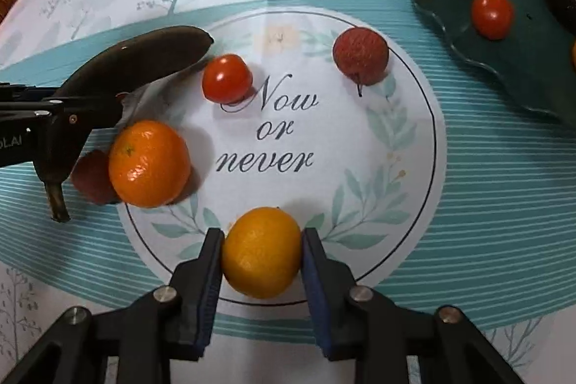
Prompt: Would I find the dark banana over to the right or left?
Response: Left

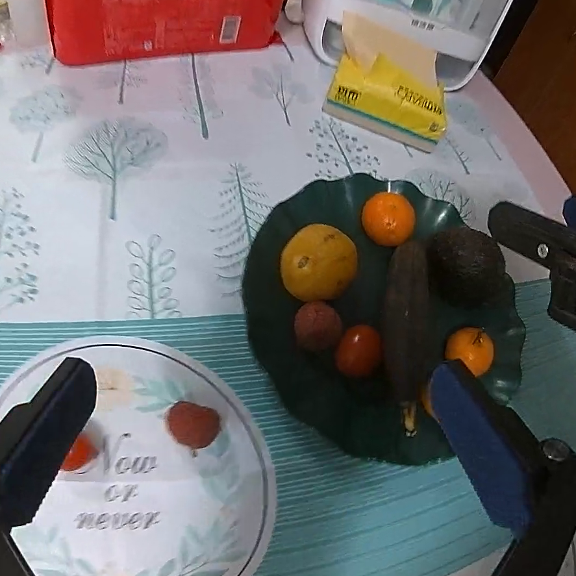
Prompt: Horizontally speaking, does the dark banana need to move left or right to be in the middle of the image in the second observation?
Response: Left

